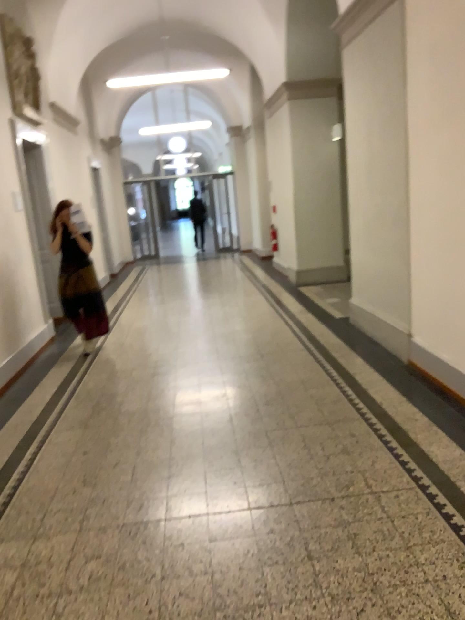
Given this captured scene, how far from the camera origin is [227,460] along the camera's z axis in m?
2.98

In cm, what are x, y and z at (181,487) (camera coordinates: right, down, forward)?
(-27, 94, 274)

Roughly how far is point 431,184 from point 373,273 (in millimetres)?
1379

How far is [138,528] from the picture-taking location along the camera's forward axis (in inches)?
95.4

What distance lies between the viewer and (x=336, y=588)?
76.7 inches

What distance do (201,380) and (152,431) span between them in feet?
3.15

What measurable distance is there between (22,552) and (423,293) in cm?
304

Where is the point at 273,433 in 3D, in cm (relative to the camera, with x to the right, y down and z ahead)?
(25, 79, 328)

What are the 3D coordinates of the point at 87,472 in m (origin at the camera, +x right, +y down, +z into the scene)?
(-0.84, 0.94, 2.99)

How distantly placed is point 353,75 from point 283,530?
12.8 feet

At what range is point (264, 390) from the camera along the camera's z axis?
4.03m

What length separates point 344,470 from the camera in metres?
2.77

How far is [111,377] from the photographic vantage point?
4.65m

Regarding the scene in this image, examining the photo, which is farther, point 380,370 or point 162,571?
point 380,370

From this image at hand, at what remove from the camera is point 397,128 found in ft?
13.2

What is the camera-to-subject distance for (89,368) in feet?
16.4

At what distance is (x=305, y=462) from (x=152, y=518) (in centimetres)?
89

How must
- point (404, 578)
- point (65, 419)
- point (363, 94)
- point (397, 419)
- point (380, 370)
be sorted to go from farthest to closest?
point (363, 94), point (380, 370), point (65, 419), point (397, 419), point (404, 578)

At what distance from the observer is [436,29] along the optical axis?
3.41 meters

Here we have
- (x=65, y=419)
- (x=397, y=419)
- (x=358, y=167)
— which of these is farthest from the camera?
(x=358, y=167)

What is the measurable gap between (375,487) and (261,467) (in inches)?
24.3

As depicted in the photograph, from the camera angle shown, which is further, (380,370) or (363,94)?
(363,94)
